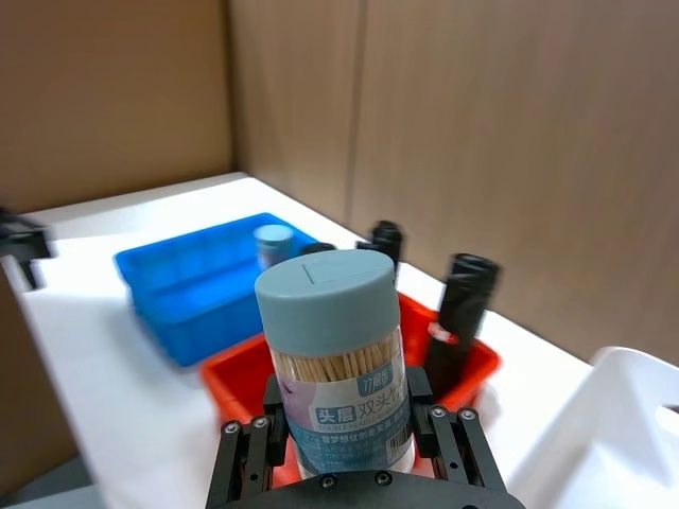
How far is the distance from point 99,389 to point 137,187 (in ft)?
1.82

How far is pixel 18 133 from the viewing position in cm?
70.1

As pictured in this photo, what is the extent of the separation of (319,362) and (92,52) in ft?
2.73

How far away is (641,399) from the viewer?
0.36 m

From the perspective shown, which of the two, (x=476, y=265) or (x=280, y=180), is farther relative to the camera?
(x=280, y=180)

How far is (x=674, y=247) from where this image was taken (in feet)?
1.33

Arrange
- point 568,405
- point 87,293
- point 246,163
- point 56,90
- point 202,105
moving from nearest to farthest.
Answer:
point 568,405, point 87,293, point 56,90, point 202,105, point 246,163

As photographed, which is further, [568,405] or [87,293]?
[87,293]

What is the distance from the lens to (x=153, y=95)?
0.82 m

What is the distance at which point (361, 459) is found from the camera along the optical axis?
12.7 centimetres

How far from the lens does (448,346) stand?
0.39m

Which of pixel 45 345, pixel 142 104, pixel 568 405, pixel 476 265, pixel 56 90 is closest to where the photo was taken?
pixel 568 405

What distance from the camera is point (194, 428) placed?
39.8cm

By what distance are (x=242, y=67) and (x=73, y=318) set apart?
1.957 feet

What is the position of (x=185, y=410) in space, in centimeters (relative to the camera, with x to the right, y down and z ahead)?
(-15.2, 15.5, 41.4)

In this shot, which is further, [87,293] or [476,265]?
[87,293]

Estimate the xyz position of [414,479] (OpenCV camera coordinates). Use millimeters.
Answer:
(20, 58, 107)

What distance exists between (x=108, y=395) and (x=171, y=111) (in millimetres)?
624

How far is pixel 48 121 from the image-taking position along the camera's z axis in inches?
28.38

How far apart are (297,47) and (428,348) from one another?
0.57m

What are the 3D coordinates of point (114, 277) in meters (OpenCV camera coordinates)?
(-0.323, 0.032, 0.600)

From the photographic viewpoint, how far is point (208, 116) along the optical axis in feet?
3.00

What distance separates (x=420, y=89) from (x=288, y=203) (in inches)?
15.10
